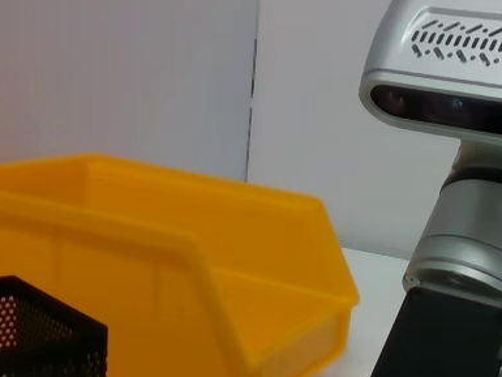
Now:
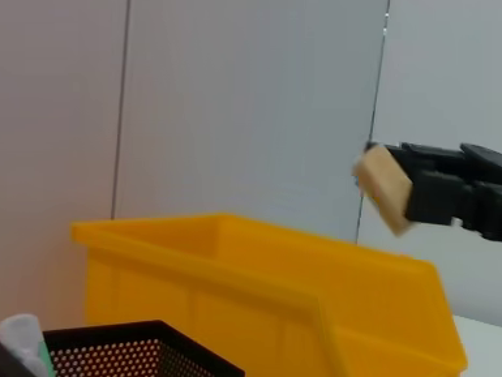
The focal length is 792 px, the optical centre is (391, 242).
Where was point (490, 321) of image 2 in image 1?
[387, 253]
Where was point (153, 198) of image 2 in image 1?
[10, 142]
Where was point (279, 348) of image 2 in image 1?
[156, 297]
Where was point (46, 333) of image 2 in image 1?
out of view
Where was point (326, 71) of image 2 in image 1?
out of view
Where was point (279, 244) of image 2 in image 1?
[155, 186]
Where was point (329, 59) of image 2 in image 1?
out of view
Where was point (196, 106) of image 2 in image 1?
[51, 38]
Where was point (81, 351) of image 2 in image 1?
out of view
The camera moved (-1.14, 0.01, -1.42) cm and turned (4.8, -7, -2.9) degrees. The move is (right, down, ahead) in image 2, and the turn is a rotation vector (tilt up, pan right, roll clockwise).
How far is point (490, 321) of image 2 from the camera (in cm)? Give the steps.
Match in image 1: (387, 253)
Lens distortion: small
Without the rotation = (387, 253) rotated by (-4.8, 7, 2.9) degrees = (482, 322)
Disparity in x = 482 - 490 = -8 px, too small to triangulate
Depth by eye ≈ 89.8 cm
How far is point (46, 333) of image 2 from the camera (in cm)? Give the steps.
Match in image 1: out of view, so can't triangulate
Depth by eye ≈ 32.4 cm
